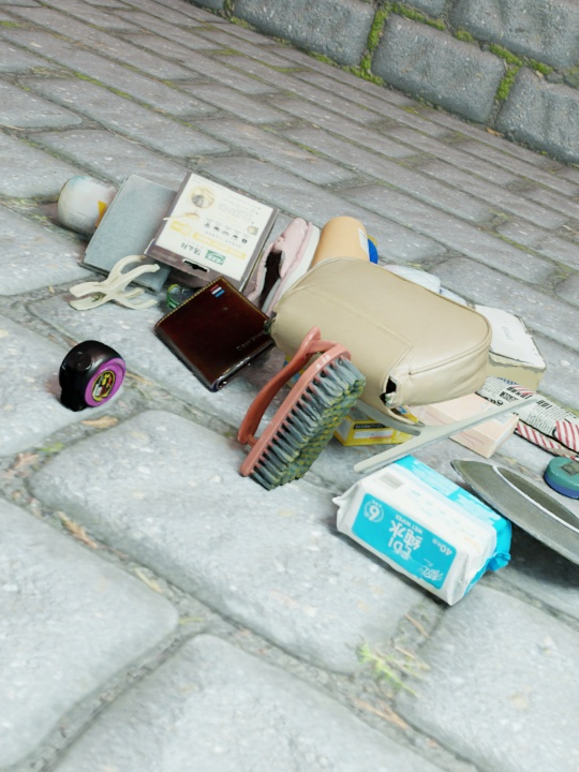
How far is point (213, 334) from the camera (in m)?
1.008
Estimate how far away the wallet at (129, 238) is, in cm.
114.9
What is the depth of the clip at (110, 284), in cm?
106.0
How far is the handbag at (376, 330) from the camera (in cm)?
92.2
